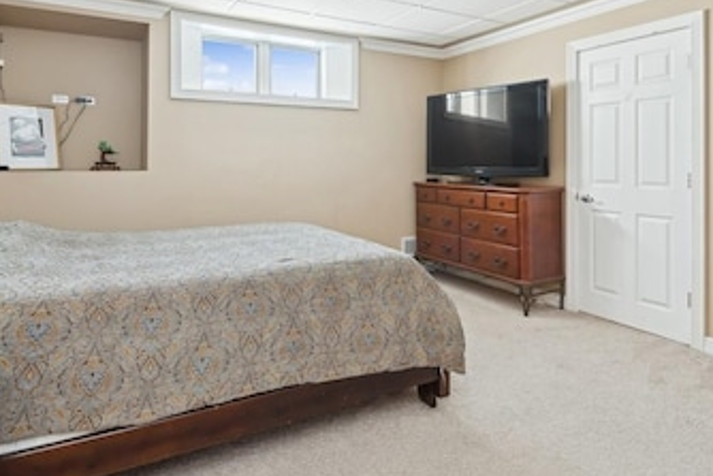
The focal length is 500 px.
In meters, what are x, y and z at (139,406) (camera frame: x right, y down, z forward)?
(-0.76, 0.57, 1.89)

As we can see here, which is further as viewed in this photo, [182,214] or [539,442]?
[182,214]

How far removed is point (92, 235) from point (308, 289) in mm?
1729

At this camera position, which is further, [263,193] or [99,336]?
[263,193]

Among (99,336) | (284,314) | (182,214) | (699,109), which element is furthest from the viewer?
(182,214)

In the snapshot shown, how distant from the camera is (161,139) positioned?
13.0 feet

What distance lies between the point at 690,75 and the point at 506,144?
4.74 ft

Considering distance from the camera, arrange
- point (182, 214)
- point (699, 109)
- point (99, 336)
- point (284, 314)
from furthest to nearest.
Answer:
point (182, 214) → point (699, 109) → point (284, 314) → point (99, 336)

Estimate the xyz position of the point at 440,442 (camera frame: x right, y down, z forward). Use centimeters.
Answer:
(36, 84, 222)

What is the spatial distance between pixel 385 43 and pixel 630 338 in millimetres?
3313

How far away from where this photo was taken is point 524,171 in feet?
13.2

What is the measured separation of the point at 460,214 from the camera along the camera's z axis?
4491 mm

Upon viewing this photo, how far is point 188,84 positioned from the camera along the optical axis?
401 centimetres

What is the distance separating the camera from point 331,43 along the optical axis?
14.8 ft

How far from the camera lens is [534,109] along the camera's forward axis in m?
3.89

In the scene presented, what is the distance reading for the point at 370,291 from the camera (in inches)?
91.8

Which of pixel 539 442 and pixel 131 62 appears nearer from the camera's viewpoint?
pixel 539 442

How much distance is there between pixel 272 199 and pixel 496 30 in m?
2.58

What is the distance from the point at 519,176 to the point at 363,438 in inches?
103

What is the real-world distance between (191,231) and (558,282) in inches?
112

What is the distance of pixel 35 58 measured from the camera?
3874 millimetres

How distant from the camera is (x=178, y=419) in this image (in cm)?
199

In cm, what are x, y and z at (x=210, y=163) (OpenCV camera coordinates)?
(-122, -66, 416)
